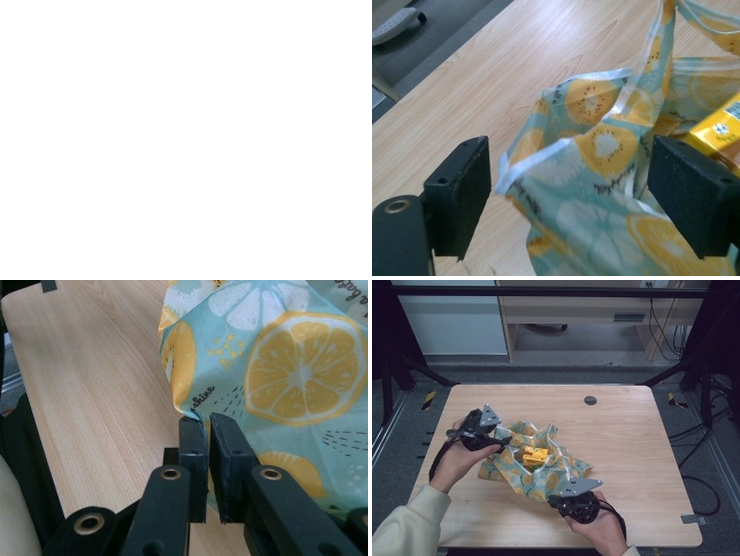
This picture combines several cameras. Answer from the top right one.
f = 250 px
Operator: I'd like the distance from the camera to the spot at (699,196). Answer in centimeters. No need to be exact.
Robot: 7 cm
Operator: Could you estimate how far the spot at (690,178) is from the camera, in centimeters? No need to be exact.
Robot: 8 cm
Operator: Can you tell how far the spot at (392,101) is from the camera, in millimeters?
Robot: 1234 mm
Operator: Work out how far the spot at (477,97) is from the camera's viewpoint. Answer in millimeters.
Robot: 341 mm
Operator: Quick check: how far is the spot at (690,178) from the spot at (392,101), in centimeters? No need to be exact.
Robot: 147 cm
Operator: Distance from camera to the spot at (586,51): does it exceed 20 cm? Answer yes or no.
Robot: yes
